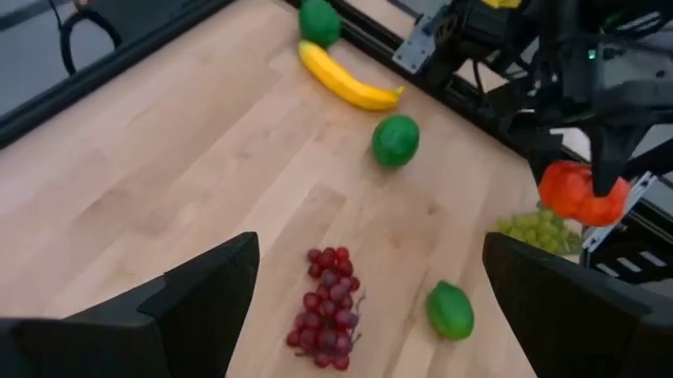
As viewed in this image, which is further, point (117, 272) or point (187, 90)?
point (187, 90)

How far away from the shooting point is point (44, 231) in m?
0.345

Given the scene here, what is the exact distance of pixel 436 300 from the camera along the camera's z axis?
407 millimetres

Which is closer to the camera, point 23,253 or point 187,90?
point 23,253

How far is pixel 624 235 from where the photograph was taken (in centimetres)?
63.2

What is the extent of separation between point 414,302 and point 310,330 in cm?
14.8

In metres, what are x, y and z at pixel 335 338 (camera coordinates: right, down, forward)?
(-0.003, 0.149, 0.344)

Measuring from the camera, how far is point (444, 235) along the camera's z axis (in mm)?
488

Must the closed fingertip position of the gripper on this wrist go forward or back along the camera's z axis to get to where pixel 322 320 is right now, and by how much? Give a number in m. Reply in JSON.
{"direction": "forward", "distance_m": 0.244}

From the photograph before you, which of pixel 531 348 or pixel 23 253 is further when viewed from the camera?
pixel 23 253

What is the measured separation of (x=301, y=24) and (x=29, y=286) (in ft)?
1.624

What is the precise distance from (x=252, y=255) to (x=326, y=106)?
457mm

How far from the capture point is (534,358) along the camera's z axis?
0.084 metres

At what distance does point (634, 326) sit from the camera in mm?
58

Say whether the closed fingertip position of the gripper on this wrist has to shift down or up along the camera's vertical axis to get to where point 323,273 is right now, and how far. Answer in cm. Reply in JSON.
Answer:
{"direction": "down", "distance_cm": 7.1}

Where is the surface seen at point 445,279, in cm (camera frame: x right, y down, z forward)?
(14.3, 11.8, 45.7)

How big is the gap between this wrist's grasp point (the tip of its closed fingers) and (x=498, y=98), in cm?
30.8

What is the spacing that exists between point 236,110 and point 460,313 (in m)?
0.393

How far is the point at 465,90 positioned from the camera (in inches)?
24.52

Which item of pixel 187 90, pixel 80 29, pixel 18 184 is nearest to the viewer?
pixel 18 184

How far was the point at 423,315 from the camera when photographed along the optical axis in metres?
0.424

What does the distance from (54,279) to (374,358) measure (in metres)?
0.340

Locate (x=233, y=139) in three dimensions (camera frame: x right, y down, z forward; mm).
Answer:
(-142, -72, 458)

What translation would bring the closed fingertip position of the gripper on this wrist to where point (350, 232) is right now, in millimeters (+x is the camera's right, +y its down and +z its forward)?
(5, 34, 338)

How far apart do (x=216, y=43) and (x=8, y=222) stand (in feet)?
1.144

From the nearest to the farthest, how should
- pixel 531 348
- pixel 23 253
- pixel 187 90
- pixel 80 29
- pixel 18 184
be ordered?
pixel 531 348
pixel 23 253
pixel 18 184
pixel 187 90
pixel 80 29

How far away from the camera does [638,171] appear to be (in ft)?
1.771
